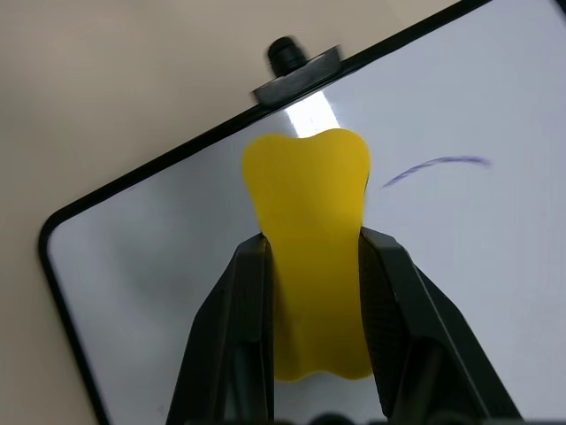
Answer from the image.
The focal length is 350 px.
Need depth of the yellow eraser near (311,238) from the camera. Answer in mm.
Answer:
It's roughly 92 millimeters from the lens.
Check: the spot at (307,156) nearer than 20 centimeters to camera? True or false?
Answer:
true
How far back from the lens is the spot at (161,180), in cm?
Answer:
11.1 centimeters from the camera.
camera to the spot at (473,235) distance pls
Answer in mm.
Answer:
101 millimeters or so.
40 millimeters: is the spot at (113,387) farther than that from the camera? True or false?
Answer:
true
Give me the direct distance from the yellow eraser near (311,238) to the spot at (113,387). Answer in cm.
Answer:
Best guess: 7.9 centimeters.
